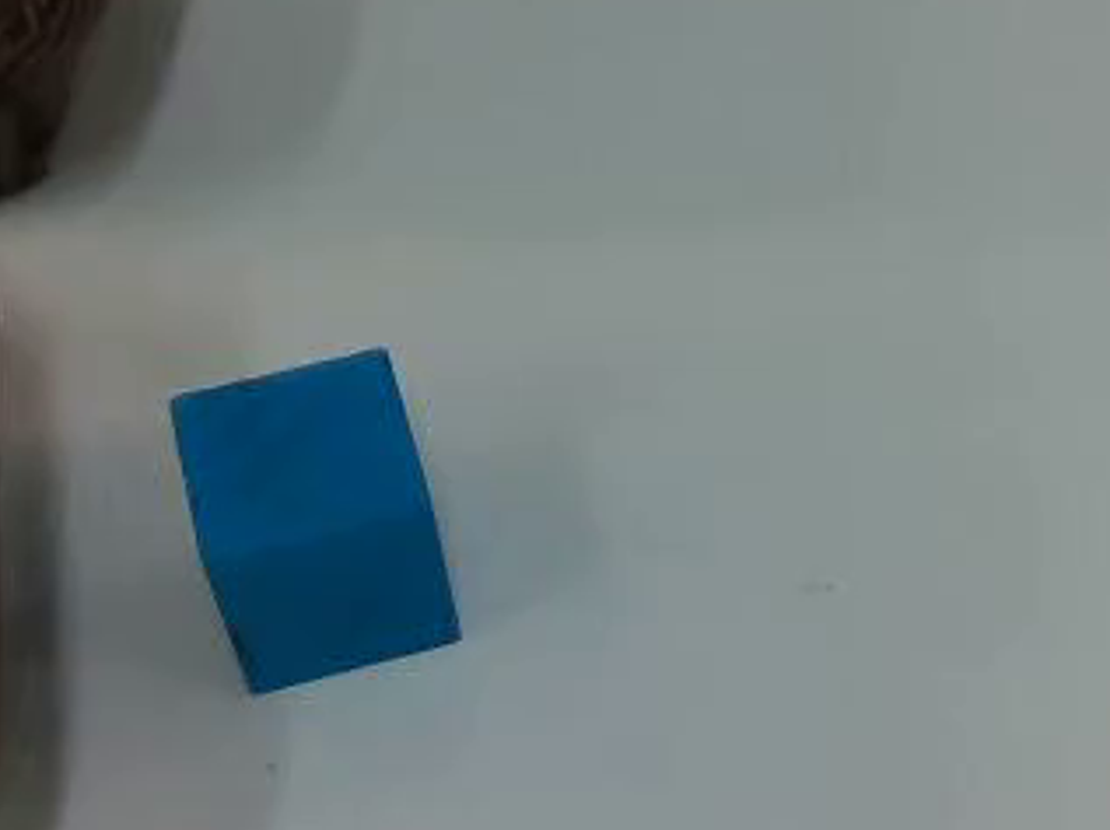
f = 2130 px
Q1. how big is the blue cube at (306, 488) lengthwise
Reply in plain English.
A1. 0.066 m or so.

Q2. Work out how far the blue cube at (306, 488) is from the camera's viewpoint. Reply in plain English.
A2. 0.448 m from the camera.

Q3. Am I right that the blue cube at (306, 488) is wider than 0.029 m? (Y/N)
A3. Y

